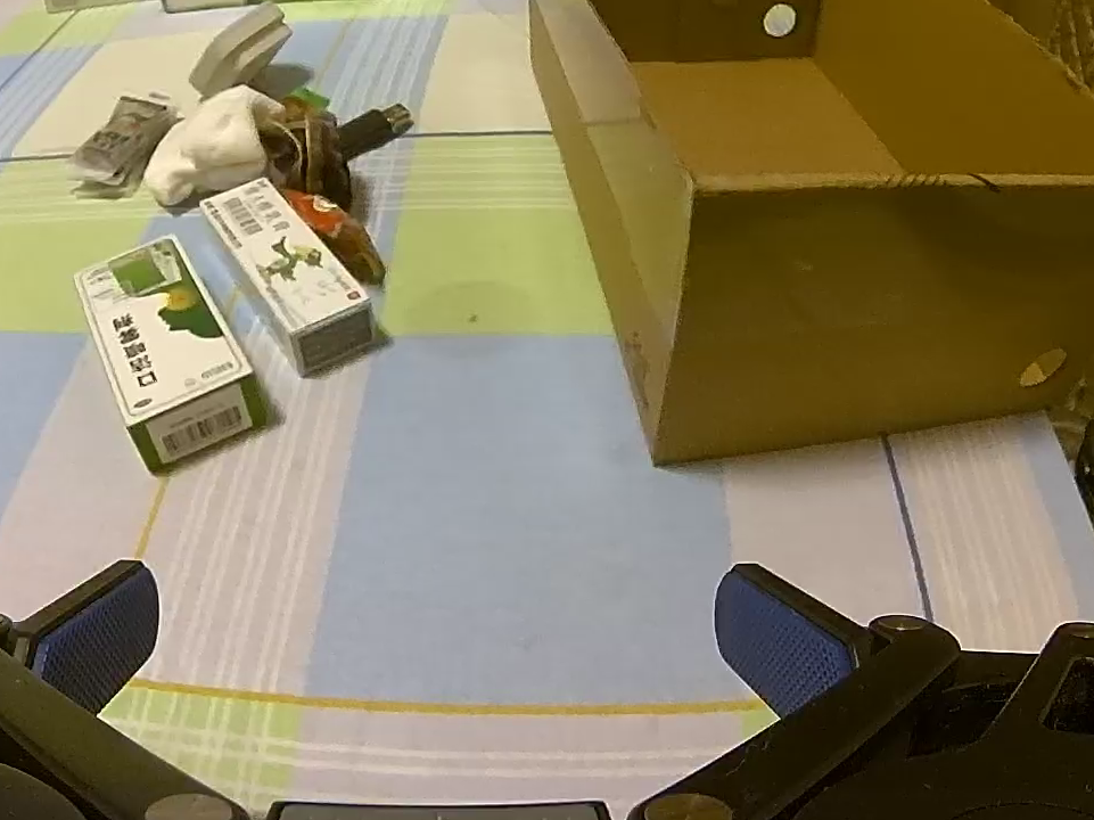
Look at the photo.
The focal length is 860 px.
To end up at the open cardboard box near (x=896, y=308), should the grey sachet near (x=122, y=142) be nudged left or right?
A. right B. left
A
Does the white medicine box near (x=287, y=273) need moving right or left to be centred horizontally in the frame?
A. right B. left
A
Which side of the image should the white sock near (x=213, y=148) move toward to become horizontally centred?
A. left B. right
B
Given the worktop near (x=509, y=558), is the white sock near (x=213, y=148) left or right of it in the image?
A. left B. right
A
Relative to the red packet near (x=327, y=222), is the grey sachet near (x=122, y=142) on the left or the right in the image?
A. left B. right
A
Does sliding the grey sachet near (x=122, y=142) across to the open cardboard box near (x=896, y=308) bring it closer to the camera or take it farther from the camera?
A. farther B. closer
B
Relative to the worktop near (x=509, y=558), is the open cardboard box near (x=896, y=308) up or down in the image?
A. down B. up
B
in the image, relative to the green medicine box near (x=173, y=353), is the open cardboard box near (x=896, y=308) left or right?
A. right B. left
A
